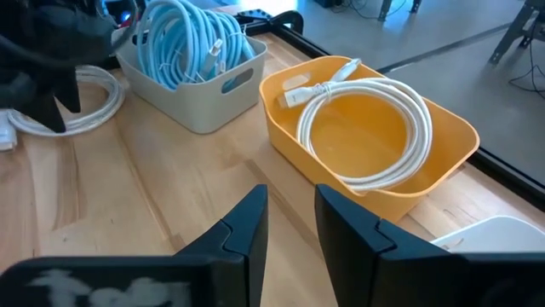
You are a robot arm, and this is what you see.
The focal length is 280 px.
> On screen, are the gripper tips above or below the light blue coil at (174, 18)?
In the picture, the gripper tips are below the light blue coil at (174, 18).
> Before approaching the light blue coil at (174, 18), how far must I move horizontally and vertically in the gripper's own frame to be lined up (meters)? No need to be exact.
Shift 0.13 m to the left and 0.09 m up.
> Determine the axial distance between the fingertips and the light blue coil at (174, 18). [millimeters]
I'd say 288 mm.
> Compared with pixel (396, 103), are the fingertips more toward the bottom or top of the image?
The fingertips are nearer the bottom of the image than pixel (396, 103).
